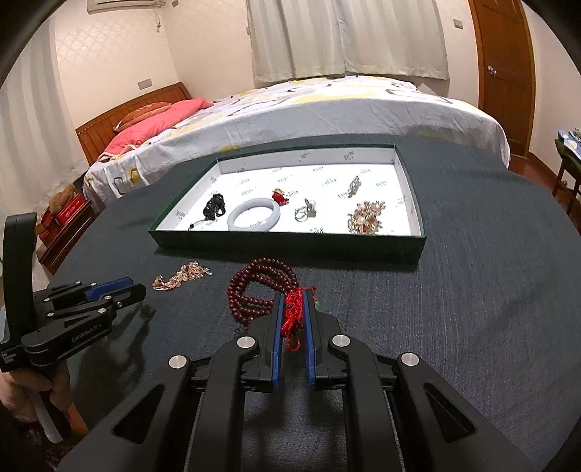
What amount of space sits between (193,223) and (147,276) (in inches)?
4.05

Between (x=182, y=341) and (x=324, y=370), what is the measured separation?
164 mm

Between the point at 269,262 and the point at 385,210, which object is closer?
the point at 269,262

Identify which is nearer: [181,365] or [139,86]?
[181,365]

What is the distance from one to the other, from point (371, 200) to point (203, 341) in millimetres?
242

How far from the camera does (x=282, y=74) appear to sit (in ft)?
4.963

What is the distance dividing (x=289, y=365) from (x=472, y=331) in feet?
0.487

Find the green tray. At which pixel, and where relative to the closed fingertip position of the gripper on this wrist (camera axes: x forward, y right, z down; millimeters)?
[291, 245], offset (76, -3, -35)

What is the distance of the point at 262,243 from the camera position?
21.4 cm

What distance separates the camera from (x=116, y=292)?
0.152 metres

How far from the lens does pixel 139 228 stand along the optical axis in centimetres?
34.6

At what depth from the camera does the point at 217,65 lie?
1540mm

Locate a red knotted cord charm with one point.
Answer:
(293, 318)

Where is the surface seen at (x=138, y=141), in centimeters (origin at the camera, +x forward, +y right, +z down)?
(94.0, -88.5, -58.0)

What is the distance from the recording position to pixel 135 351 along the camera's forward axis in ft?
0.553

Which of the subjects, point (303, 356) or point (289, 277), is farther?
point (289, 277)

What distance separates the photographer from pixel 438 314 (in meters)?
0.146

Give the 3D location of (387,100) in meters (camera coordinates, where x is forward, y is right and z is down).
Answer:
(0.437, 0.236, -0.359)

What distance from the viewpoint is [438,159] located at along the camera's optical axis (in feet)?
1.083
